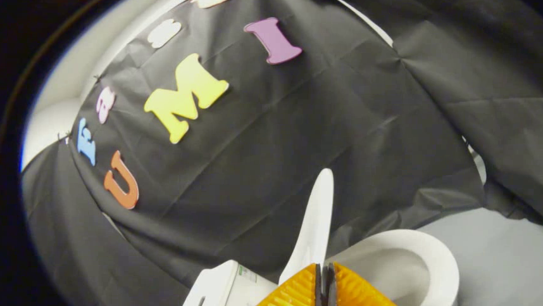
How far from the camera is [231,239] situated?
1014mm

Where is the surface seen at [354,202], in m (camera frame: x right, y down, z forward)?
(0.394, 0.271, 0.899)

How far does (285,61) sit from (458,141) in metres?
0.91

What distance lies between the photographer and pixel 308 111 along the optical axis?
856 mm

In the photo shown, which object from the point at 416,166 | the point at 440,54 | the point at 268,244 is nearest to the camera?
the point at 440,54

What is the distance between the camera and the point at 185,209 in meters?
1.01

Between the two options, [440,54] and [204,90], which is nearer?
[440,54]

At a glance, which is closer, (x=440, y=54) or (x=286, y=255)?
(x=440, y=54)

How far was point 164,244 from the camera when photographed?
1.05 m

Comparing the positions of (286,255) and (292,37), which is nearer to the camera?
(292,37)

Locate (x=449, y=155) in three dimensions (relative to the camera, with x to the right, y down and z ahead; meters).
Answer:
(0.822, -0.023, 0.697)

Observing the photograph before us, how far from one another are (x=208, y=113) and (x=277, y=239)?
2.590ft

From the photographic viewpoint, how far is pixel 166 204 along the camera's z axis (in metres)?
1.02

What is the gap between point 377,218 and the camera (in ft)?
2.92

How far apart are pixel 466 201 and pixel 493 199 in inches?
6.52

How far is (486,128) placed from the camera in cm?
38.1

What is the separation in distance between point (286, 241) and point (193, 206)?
1.768 feet

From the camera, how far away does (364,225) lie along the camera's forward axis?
2.989 feet

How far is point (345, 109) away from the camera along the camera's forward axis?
0.83m

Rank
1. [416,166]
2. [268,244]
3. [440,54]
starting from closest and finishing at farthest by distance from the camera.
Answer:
[440,54], [416,166], [268,244]

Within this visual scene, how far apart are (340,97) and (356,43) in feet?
1.03

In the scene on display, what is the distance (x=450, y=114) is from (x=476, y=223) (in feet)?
1.73

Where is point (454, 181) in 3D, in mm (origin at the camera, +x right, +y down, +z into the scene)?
(876, 127, 690)
